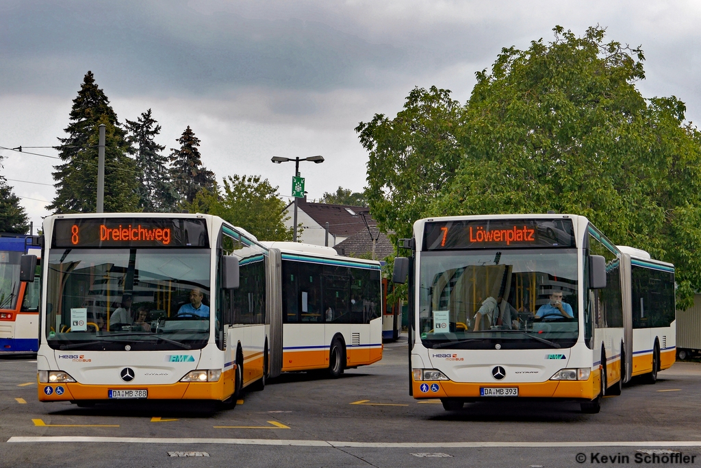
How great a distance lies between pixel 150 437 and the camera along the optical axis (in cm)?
1141

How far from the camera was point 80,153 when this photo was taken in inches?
2891

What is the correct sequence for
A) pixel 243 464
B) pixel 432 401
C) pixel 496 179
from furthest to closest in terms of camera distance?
pixel 496 179
pixel 432 401
pixel 243 464

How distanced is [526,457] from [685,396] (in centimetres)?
1014

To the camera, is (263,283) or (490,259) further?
(263,283)

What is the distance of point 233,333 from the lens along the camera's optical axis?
48.4ft

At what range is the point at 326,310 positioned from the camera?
74.4ft

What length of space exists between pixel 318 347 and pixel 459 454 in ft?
39.4

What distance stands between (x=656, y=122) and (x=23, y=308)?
20.6m

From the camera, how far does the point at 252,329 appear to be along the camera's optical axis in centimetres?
1702

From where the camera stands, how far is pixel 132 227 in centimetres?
1362

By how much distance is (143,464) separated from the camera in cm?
927

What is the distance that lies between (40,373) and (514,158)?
21047 mm

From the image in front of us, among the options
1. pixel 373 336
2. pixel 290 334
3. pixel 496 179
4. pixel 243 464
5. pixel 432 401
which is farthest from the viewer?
pixel 496 179

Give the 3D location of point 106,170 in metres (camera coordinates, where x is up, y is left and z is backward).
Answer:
(4.35, 16.66, -70.94)

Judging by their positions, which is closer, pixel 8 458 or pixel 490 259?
pixel 8 458

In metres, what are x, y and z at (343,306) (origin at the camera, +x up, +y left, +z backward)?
(-1.64, 0.15, -23.44)

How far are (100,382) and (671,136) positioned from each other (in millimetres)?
25254

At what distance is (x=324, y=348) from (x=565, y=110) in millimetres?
13527

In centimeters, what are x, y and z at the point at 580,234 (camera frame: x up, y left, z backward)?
(0, -307, -1384)

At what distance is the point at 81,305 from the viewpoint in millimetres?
13336

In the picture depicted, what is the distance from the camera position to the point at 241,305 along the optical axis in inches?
619

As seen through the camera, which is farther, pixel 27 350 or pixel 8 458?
pixel 27 350
